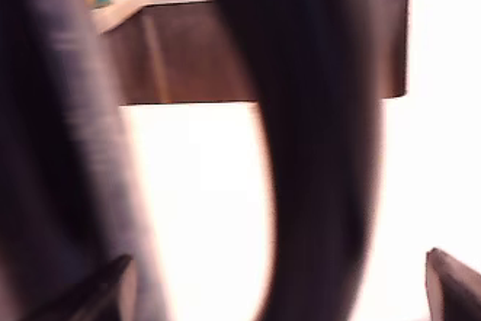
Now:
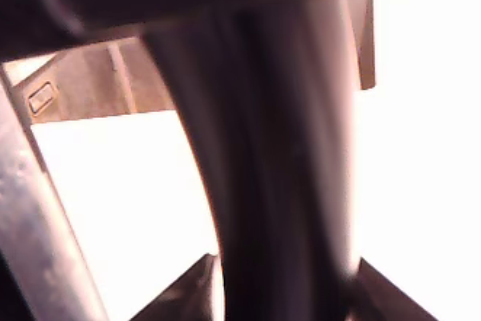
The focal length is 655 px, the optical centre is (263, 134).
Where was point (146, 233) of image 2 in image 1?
[178, 223]
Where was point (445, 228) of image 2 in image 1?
[462, 241]
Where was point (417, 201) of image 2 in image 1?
[437, 213]
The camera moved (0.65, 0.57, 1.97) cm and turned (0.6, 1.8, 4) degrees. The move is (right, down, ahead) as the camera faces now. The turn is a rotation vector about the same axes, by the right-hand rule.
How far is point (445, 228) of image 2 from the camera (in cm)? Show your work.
Same point in image 1: (462, 241)
Lens distortion: small
Without the rotation = (462, 241) rotated by (-0.6, -1.8, -4) degrees = (447, 234)
Disparity in y = 234 - 228 = 6 px, too small to triangulate
Depth by eye ≈ 31.4 cm
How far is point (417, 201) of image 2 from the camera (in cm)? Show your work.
Same point in image 1: (437, 213)
Lens distortion: small
Without the rotation = (437, 213) rotated by (-0.6, -1.8, -4) degrees = (421, 208)
Disparity in y = 208 - 201 = 7 px, too small to triangulate
Depth by eye ≈ 33.9 cm
